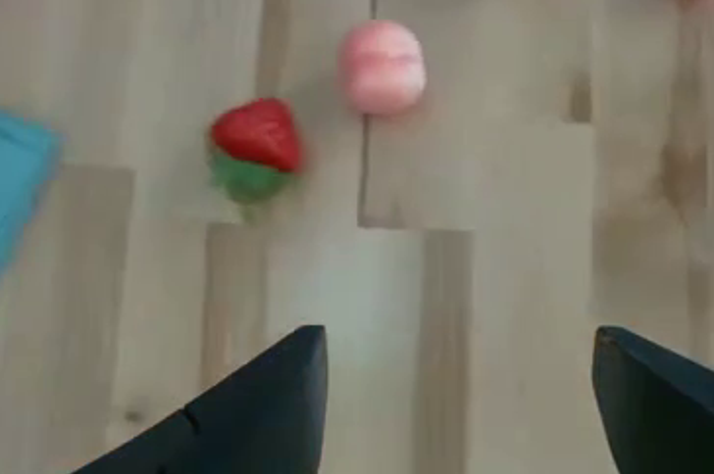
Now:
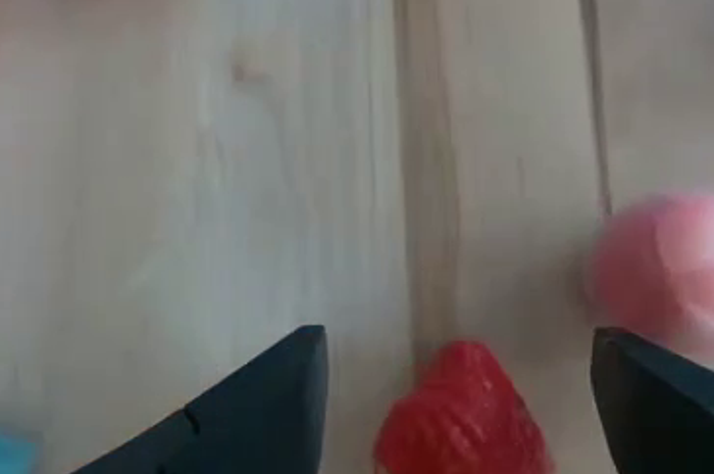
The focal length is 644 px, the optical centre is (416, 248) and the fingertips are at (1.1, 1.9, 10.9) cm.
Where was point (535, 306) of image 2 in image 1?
[319, 93]
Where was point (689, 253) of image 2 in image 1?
[367, 47]
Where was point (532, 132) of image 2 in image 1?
[335, 1]
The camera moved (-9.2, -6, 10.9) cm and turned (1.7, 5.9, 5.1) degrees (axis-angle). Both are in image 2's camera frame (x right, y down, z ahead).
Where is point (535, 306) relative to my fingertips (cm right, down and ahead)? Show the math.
Match in image 1: (319, 93)
Lens distortion: small
With the camera's turn undone = (319, 93) rotated by (-1.7, -5.9, -5.1) degrees = (238, 122)
Disparity in x = 238 - 535 = -297 px
Pixels from centre = 238 - 416 = -178 px
Depth = (focal length * move right - pixels from centre * move ahead) / disparity = (644 * (-9.2) - (-178) * 10.9) / (-297) = (-5924.8 - (-1940.2)) / (-297) = -3984.6 / (-297) = 13.4 cm
Right of the camera = (x - centre x) * depth / focal length = (535 - 416) * 13.4 / 644 = 2.5 cm
Down from the camera = (y - centre y) * depth / focal length = (306 - 248) * 13.4 / 644 = 1.2 cm
From the fingertips = (right, down, depth) - fingertips = (2.5, 1.2, 13.4) - (1.1, 1.9, 10.9) = (1.4, -0.7, 2.5) cm
Between the fingers? no
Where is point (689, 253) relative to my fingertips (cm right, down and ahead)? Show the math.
Match in image 1: (367, 47)
Lens distortion: small
With the camera's turn undone = (367, 47) rotated by (-1.7, -5.9, -5.1) degrees = (283, 73)
Disparity in x = 283 - 689 = -406 px
Pixels from centre = 283 - 416 = -133 px
Depth = (focal length * move right - pixels from centre * move ahead) / disparity = (644 * (-9.2) - (-133) * 10.9) / (-406) = (-5924.8 - (-1449.7)) / (-406) = -4475.1 / (-406) = 11.0 cm
Right of the camera = (x - centre x) * depth / focal length = (689 - 416) * 11.0 / 644 = 4.7 cm
Down from the camera = (y - centre y) * depth / focal length = (253 - 248) * 11.0 / 644 = 0.1 cm
From the fingertips = (right, down, depth) - fingertips = (4.7, 0.1, 11.0) - (1.1, 1.9, 10.9) = (3.6, -1.8, 0.1) cm
Between the fingers? maybe
